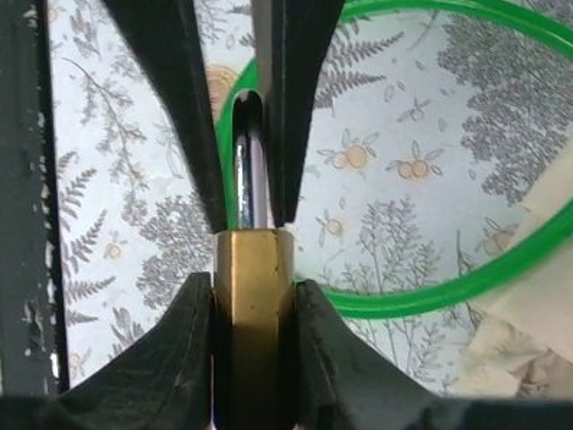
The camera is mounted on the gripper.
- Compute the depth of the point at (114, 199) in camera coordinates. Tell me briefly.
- The point at (114, 199) sits about 39.6 cm away.
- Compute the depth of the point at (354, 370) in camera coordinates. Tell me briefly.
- The point at (354, 370) sits about 8.9 cm away.
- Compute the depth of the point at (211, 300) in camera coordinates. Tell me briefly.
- The point at (211, 300) sits about 12.4 cm away.
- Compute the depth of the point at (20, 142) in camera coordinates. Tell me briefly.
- The point at (20, 142) sits about 41.6 cm away.
